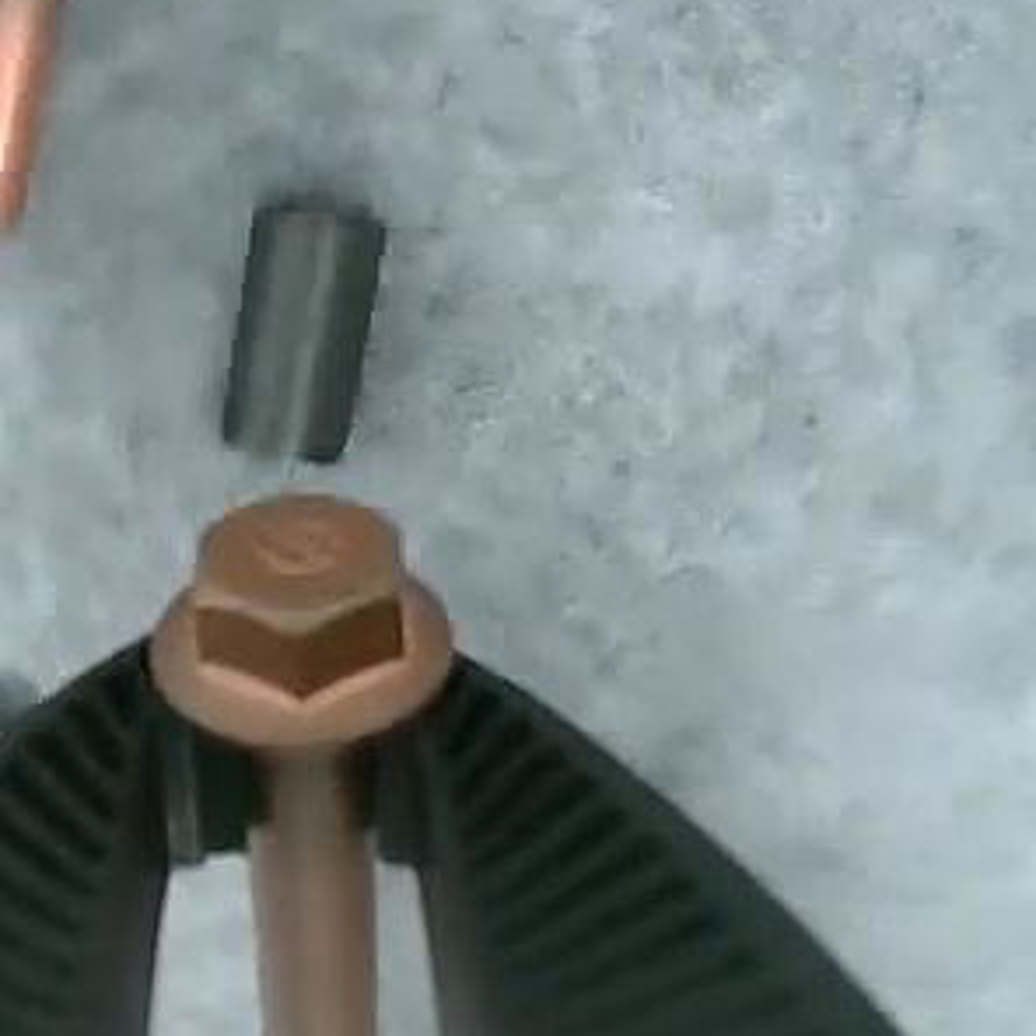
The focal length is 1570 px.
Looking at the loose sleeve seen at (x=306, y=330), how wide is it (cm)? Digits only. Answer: 1.8
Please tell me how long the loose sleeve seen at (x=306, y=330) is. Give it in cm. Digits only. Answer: 3.5
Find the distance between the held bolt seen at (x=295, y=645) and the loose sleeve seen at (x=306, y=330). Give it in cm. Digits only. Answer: 10.6
